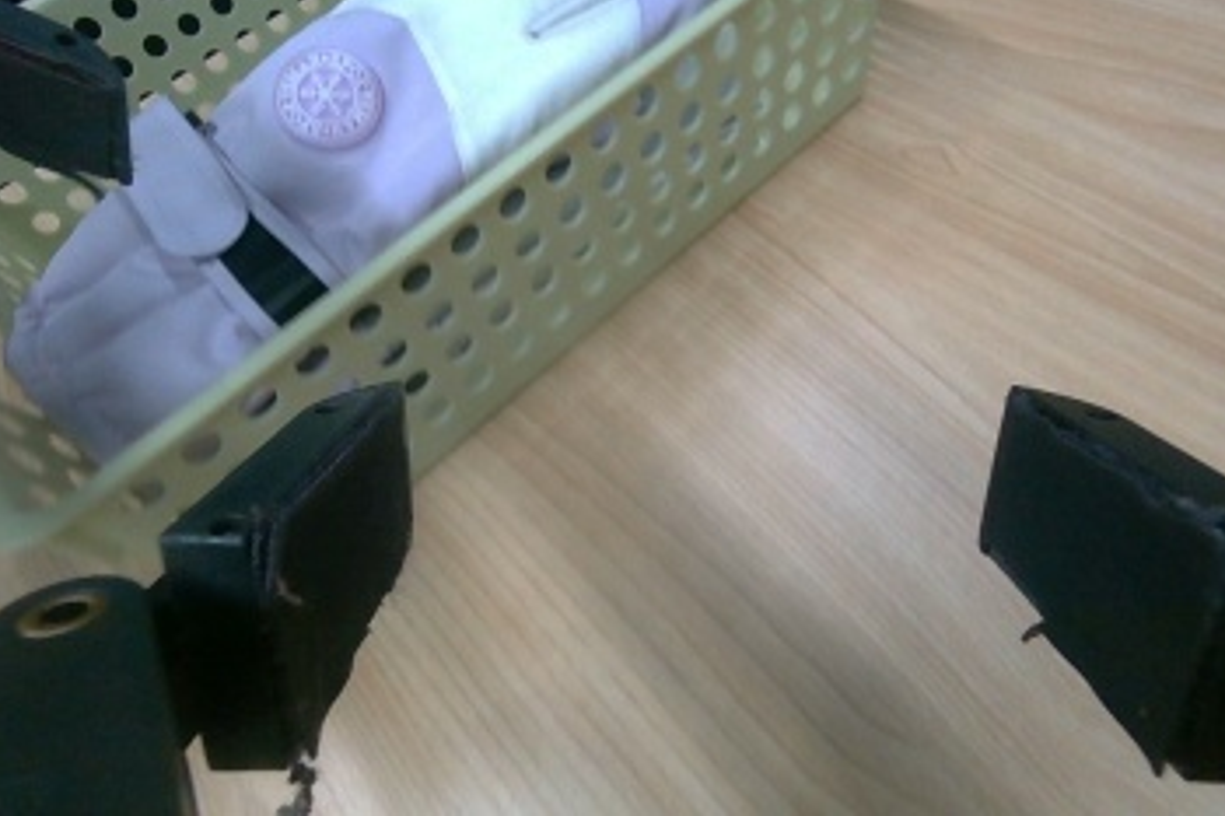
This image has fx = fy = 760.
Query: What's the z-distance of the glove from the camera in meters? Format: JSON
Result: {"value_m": 0.222}
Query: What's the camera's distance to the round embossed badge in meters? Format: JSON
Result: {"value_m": 0.218}
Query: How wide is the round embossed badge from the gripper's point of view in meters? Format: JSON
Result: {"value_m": 0.030}
